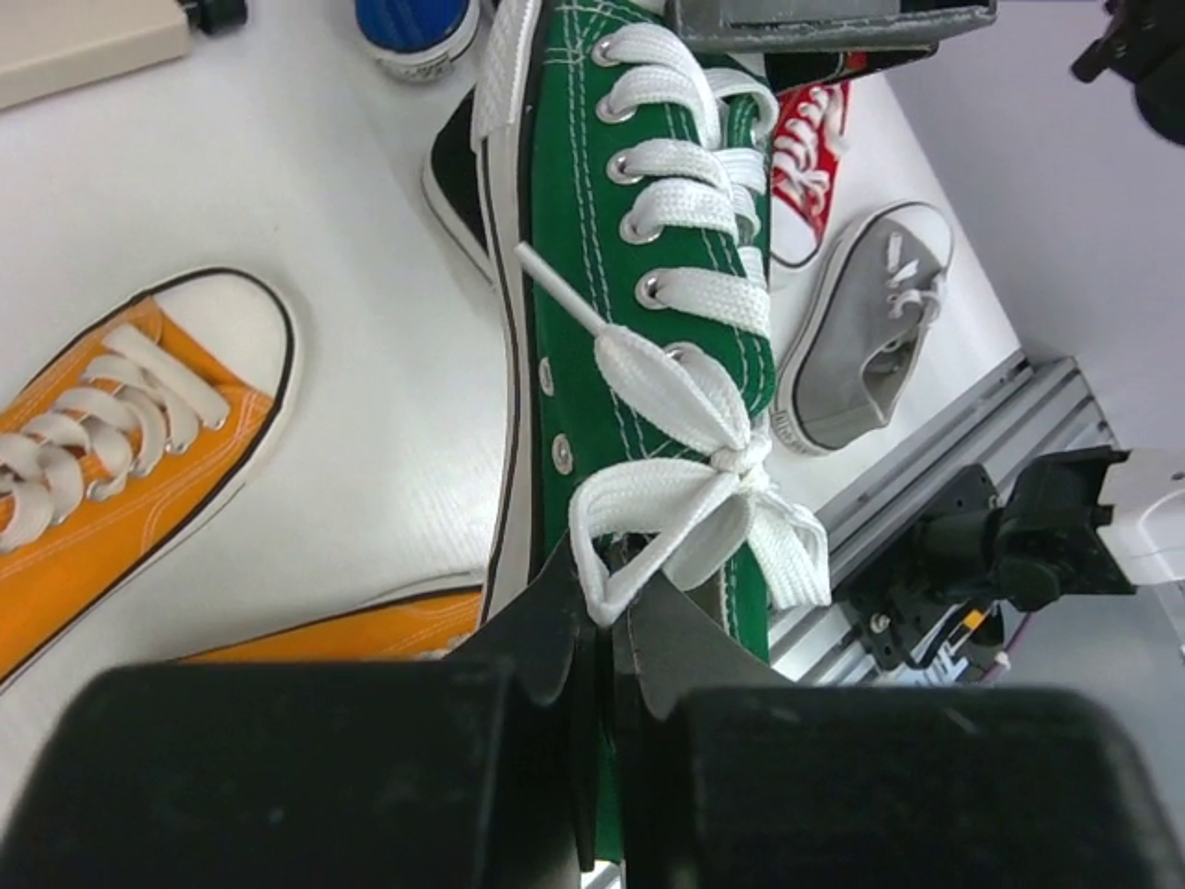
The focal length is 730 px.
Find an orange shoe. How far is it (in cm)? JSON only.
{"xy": [141, 426], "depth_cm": 27.7}
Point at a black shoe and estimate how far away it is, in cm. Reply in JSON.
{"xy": [450, 167], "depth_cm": 38.5}
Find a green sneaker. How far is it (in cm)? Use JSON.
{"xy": [619, 143], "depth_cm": 15.3}
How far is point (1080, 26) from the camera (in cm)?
57.8
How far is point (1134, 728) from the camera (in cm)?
63.1
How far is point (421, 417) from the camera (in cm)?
38.7
